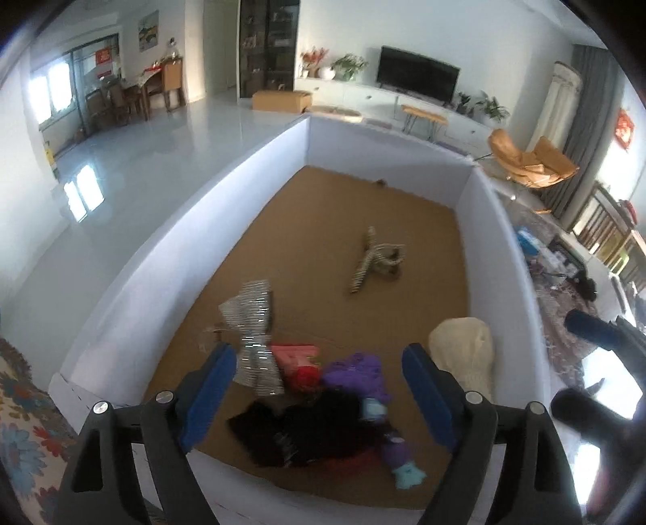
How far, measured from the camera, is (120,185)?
1.459 metres

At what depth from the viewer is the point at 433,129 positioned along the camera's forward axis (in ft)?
6.771

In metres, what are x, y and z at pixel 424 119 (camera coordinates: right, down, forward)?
(1.137, -1.668, 2.028)

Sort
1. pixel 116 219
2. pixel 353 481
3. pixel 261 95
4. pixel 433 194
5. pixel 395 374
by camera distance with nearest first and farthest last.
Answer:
pixel 353 481 → pixel 395 374 → pixel 433 194 → pixel 116 219 → pixel 261 95

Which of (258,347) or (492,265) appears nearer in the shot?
(258,347)

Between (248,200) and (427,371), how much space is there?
0.922ft

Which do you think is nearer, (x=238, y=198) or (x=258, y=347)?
(x=258, y=347)

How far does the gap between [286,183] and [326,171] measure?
3.29 inches

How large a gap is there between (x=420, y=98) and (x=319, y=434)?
3.034 meters

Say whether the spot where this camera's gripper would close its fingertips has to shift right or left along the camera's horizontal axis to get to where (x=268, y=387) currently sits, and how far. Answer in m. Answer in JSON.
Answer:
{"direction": "left", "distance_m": 0.033}

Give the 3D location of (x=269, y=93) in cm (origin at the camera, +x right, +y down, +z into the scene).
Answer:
(-50.9, -201.6, 212.2)

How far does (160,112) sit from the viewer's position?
2575 mm

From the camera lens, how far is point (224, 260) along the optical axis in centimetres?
27.5

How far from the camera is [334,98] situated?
2238 millimetres

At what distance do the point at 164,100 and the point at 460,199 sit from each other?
407.1 centimetres

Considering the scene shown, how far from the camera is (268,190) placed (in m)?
0.333

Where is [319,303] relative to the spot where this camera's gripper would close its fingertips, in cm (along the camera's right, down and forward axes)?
(0.4, -1.0, 12.0)

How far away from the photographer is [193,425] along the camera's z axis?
0.201 ft

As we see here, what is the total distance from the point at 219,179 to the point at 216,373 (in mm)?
214

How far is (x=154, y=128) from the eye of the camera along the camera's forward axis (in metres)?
2.181

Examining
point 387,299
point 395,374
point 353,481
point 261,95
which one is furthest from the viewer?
point 261,95

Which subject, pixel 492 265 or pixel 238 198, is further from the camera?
pixel 238 198

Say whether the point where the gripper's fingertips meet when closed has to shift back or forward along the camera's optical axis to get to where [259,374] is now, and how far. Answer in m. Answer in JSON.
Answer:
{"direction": "forward", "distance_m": 0.033}

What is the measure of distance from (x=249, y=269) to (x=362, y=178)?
25.4 cm

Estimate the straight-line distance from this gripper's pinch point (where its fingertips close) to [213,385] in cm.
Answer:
6.2

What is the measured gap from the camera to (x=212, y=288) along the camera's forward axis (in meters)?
0.251

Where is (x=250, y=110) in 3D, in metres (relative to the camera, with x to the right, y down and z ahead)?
(-0.766, -1.994, 2.367)
